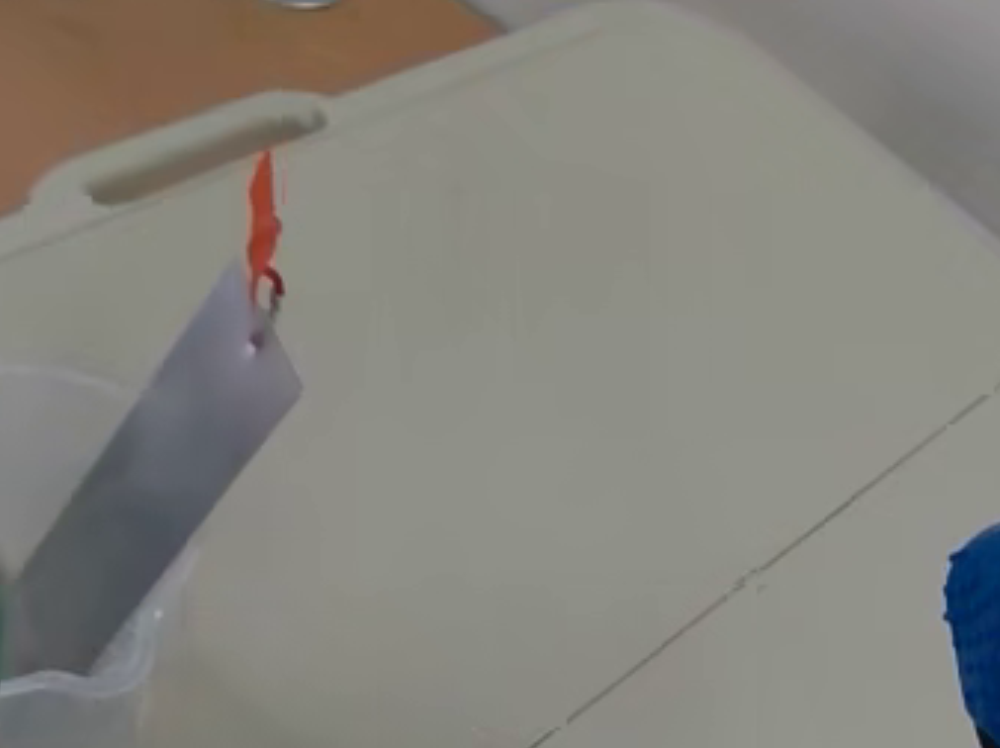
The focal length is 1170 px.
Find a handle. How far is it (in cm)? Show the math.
Location: (146, 164)
Edges: (30, 205), (324, 102)
Span in the image = sqrt((324 - 30)^2 + (205 - 102)^2) = 312 px
Actual span: about 12.6 cm
Depth = focal length * actual span / span in the image = 1170 * 12.6 / 312 = 47.2 cm
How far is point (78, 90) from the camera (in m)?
0.76
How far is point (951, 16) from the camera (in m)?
0.63
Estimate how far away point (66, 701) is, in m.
0.24
